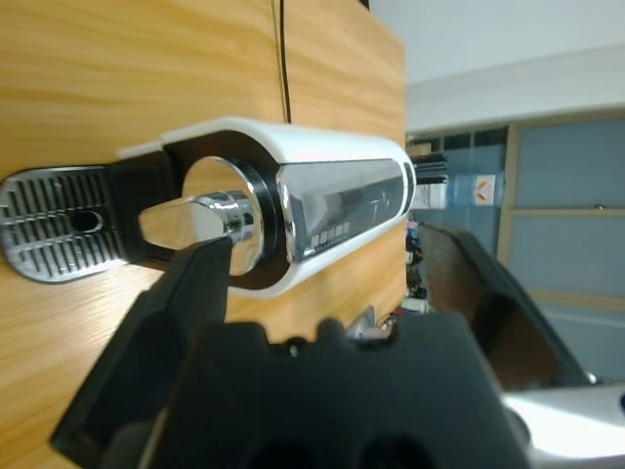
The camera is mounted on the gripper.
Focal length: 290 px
**quick q: the spot at pixel (2, 304) under 9 centimeters from the cam?**
No

**What depth would a depth sensor at the camera report for the spot at pixel (262, 316)?**
Around 44.3 centimeters

**checking depth order, the spot at pixel (542, 337) or the spot at pixel (517, 38) nearer the camera?**
The spot at pixel (542, 337)

